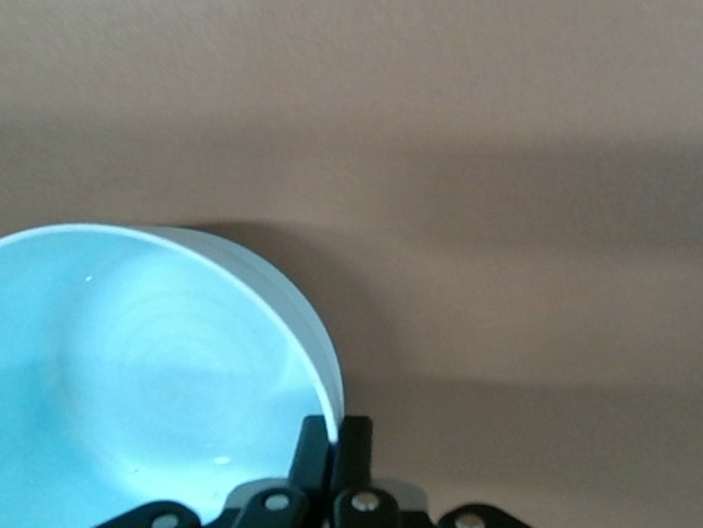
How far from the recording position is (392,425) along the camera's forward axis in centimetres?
19.8

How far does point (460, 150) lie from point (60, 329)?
0.130 metres

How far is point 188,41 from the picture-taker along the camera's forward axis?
0.171m

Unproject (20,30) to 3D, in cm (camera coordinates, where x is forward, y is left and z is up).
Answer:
(17.6, 9.1, 6.5)

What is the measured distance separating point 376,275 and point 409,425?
1.94 inches

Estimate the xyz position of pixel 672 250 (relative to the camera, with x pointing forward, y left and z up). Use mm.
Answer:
(172, -89, 4)

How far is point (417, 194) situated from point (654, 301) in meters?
0.074

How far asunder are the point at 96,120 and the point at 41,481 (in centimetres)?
10.7

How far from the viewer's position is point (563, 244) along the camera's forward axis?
0.576ft

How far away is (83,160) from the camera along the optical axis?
0.185 meters

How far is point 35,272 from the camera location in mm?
184

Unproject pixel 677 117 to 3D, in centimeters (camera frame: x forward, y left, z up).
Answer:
(16.2, -8.6, 3.9)

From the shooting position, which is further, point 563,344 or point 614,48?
point 563,344

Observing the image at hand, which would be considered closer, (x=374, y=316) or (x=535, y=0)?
(x=535, y=0)

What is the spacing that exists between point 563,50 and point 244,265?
101mm

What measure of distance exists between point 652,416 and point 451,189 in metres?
0.092

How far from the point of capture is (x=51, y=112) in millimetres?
181

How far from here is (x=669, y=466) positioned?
0.192 meters

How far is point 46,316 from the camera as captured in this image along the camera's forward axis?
19.3 centimetres

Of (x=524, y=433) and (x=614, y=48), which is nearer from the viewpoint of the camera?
(x=614, y=48)

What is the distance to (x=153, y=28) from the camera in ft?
0.561
